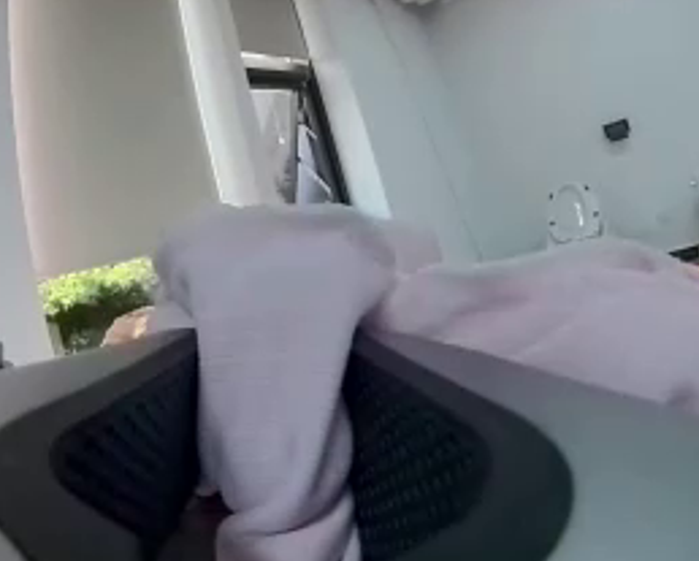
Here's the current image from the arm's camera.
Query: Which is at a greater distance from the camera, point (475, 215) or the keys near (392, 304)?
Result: Not in the image.
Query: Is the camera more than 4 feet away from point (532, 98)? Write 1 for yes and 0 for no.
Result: 1
